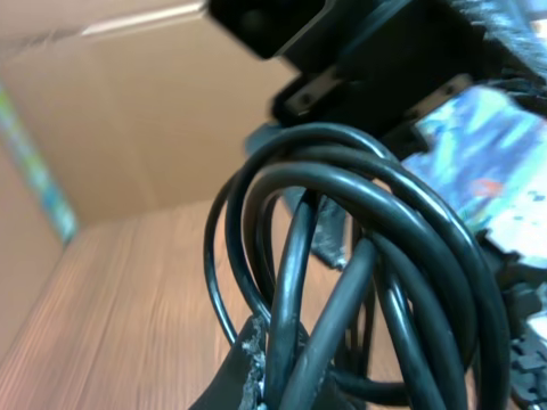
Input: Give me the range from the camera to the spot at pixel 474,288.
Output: 86 millimetres
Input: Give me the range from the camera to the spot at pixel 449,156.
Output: 1004 millimetres
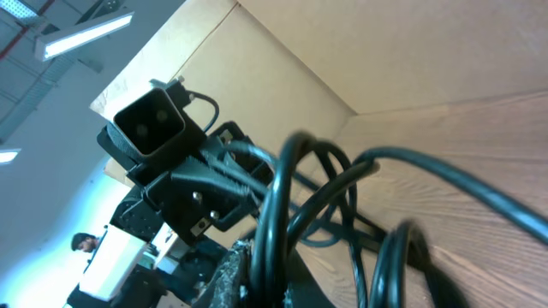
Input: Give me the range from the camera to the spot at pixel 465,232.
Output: 503 millimetres
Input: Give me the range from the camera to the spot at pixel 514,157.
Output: 513 millimetres
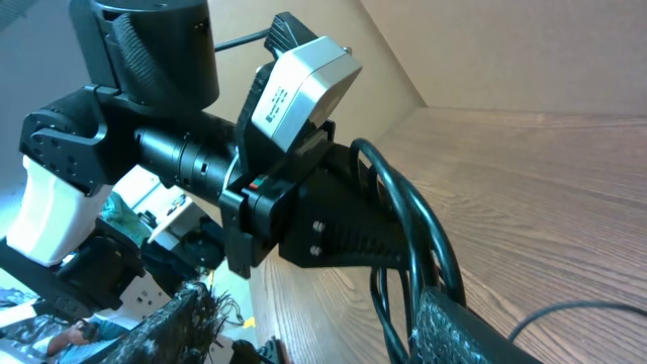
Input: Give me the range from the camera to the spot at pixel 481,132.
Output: 774 millimetres
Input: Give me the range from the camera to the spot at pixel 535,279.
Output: 448 millimetres
